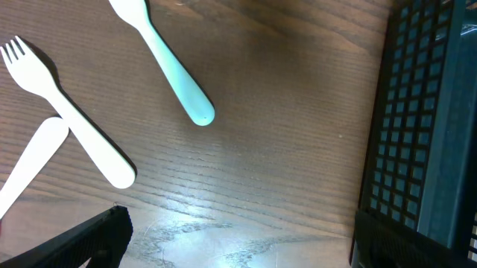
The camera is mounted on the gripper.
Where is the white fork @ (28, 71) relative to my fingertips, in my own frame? left by 7.0in, up by 1.2in, forward by 5.3in
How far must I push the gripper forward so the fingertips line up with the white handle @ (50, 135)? 4.6in
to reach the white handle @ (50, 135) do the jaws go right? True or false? false
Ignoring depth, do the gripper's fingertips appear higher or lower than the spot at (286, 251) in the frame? higher
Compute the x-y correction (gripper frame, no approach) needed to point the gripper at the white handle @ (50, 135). left by 6.5in, down by 0.8in
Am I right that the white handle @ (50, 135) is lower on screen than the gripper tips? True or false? false
